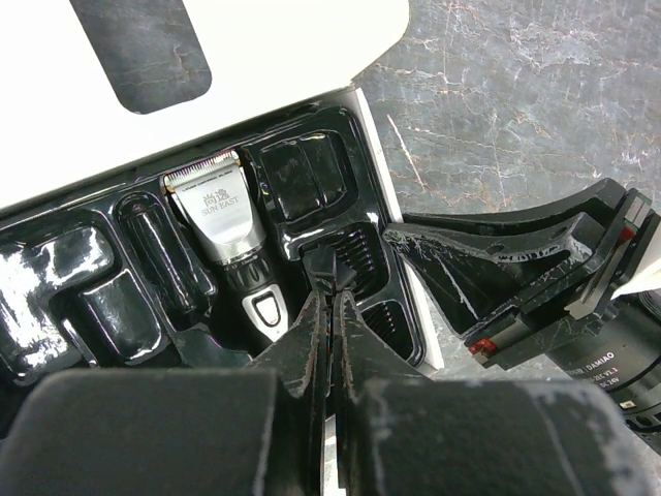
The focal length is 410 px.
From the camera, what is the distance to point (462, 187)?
0.34 m

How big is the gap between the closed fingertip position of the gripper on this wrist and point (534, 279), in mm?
95

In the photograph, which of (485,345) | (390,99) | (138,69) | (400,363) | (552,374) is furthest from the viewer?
(552,374)

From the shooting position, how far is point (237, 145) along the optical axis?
0.22m

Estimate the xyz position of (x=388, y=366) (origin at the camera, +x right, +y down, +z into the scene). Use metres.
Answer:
(0.010, 0.023, 0.081)

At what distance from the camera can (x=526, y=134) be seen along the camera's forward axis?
357 millimetres

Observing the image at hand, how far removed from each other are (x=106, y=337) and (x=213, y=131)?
0.406 feet

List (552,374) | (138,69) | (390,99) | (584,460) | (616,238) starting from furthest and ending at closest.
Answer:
(552,374) → (390,99) → (138,69) → (616,238) → (584,460)

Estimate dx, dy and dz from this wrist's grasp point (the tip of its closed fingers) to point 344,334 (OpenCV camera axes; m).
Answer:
(0.004, 0.002, -0.049)

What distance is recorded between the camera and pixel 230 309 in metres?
0.24

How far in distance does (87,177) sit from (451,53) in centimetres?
26.8

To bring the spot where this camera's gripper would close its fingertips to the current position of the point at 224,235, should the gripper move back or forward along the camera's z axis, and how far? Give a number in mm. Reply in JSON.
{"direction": "forward", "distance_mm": 79}

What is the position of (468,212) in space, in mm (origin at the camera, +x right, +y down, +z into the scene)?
(114, -32, 351)

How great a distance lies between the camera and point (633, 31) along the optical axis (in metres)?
0.38

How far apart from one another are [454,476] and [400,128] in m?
0.30

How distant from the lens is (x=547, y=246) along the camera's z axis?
6.57 inches

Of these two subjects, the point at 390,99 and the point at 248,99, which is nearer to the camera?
the point at 248,99

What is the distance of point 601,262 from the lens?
0.502ft

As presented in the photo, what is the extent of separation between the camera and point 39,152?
175 millimetres

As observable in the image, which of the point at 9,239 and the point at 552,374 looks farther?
the point at 552,374

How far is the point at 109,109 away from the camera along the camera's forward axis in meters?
0.18

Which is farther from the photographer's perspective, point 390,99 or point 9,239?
point 390,99

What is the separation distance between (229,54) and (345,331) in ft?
0.52

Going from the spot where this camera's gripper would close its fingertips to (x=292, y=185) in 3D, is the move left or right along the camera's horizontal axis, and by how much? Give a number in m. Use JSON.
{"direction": "left", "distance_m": 0.024}

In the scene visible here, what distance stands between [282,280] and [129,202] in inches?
3.74

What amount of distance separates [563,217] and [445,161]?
149 millimetres

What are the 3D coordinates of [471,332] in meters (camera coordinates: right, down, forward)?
(0.074, 0.045, 0.221)
